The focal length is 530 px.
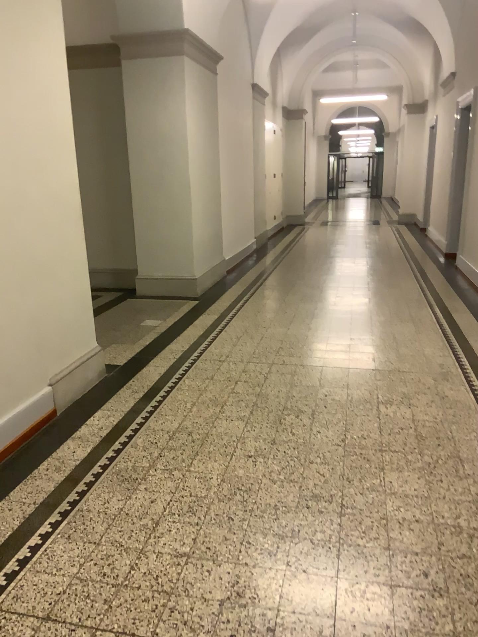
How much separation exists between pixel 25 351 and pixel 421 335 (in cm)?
333

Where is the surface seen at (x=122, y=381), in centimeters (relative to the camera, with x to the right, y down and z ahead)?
(-86, 52, 394)

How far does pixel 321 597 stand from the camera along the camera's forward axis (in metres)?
1.92

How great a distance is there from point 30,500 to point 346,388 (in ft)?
7.07

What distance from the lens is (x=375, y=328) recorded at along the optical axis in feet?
16.4

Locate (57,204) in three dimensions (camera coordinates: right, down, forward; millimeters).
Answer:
(-1182, -703, 3459)

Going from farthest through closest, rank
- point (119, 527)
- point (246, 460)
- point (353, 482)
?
point (246, 460)
point (353, 482)
point (119, 527)

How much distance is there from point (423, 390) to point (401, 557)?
5.65 feet

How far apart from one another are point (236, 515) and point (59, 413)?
1.57 meters

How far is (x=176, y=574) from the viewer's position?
2.05 m

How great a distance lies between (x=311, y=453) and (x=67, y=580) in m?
1.39

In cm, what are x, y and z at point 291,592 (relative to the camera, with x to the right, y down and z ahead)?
(20, 104, 195)

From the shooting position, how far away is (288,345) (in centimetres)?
453

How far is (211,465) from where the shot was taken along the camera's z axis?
2.81 m

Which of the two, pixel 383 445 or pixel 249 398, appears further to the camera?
pixel 249 398

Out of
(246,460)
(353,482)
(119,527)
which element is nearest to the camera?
(119,527)

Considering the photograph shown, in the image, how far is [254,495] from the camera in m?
2.54

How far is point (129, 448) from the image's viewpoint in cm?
300

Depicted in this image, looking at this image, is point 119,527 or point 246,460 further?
point 246,460

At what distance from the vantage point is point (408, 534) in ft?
7.36

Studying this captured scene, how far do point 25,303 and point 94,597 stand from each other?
1802mm

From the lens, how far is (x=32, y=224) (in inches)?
126
